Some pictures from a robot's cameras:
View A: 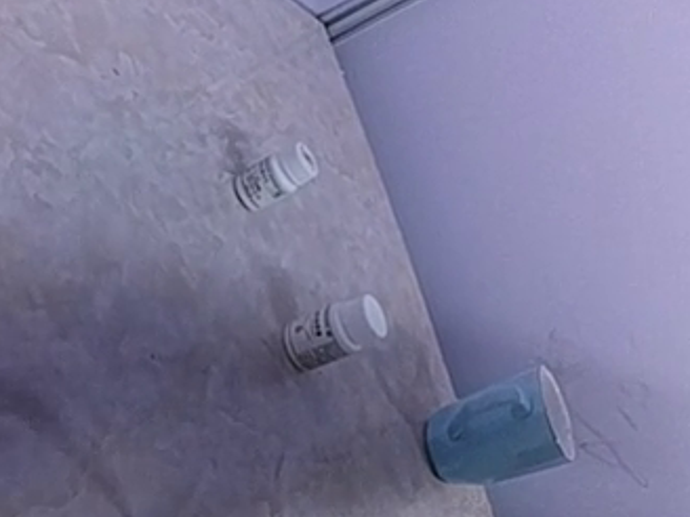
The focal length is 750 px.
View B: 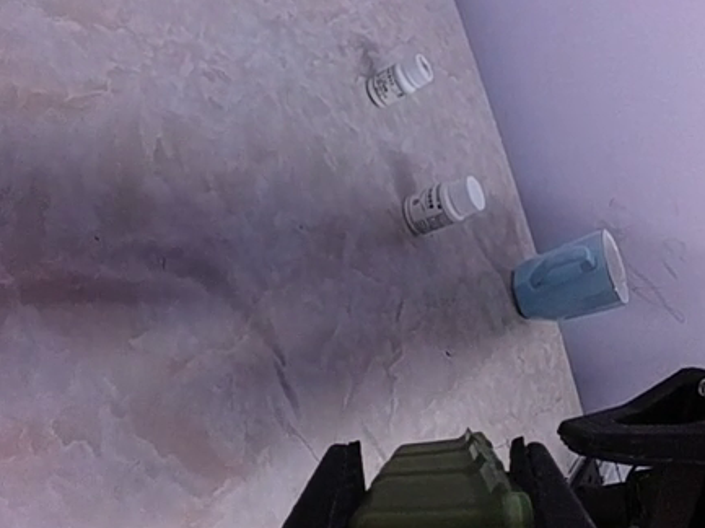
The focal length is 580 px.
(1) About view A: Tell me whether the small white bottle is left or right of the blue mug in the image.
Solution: Left
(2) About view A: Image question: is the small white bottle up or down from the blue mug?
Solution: Up
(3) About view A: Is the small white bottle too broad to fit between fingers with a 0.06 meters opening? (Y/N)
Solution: N
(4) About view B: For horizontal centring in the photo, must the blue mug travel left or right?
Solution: Left
